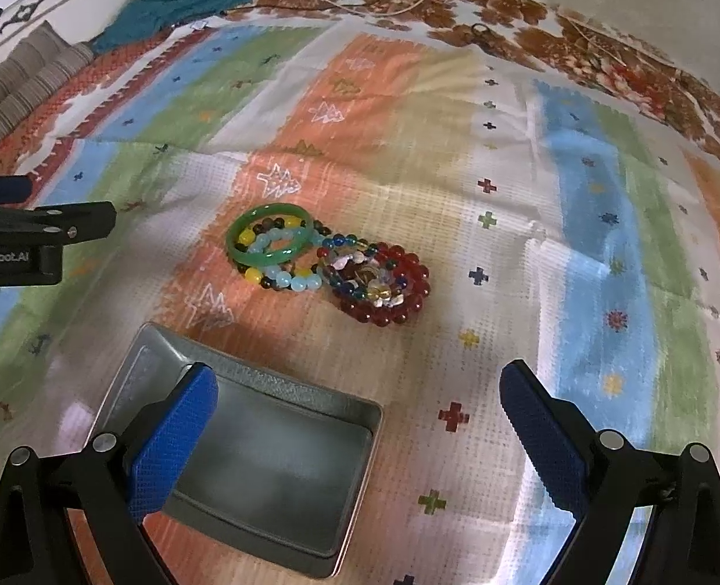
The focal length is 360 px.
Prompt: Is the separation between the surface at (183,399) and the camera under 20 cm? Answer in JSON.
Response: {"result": true}

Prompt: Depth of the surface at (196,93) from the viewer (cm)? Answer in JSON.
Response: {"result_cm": 39.1}

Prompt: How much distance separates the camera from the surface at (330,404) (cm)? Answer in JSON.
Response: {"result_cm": 17.9}

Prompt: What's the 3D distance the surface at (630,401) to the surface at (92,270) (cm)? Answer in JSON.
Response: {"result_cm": 47.0}

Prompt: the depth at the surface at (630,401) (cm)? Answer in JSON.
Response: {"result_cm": 22.0}

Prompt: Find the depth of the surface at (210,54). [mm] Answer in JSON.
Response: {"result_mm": 457}

